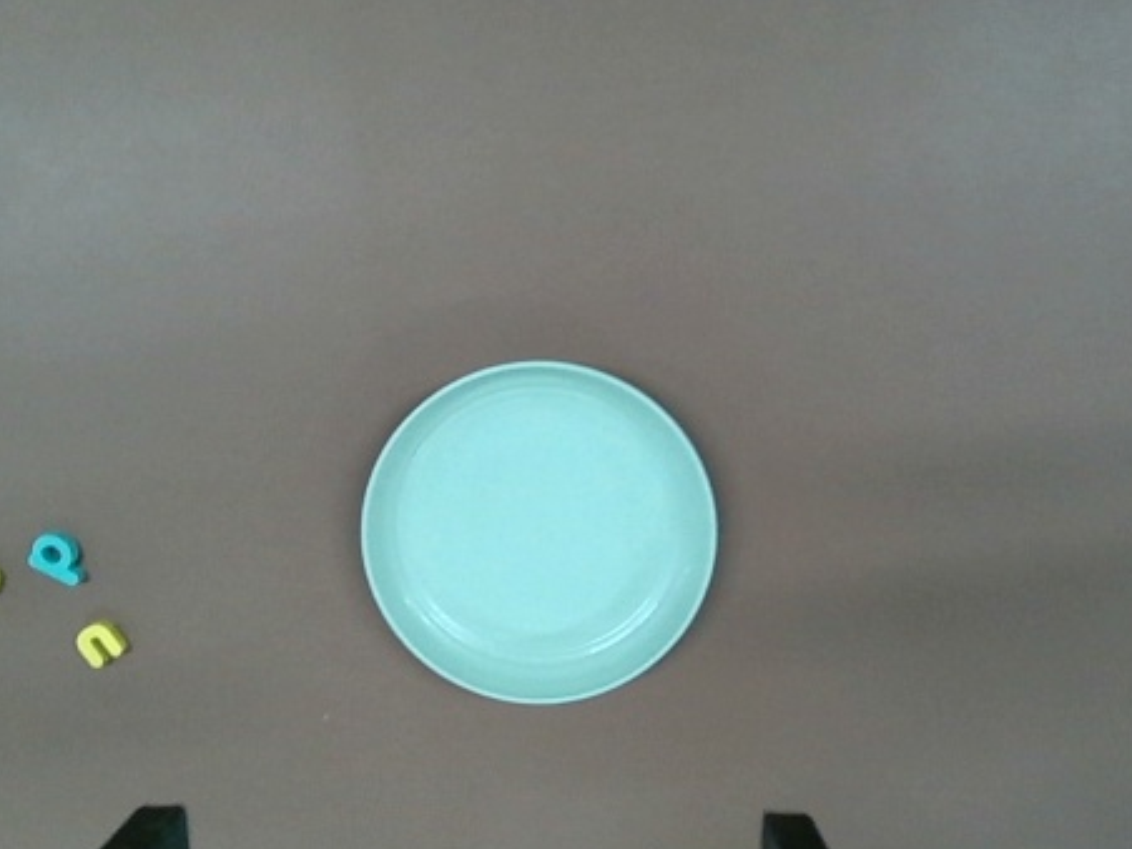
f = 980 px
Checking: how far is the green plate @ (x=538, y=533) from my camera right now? 56.2 centimeters.
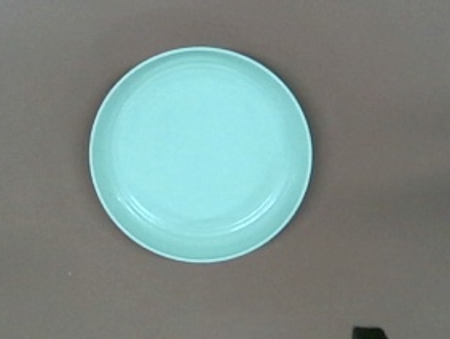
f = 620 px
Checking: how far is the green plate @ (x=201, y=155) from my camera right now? 57.0 centimeters.
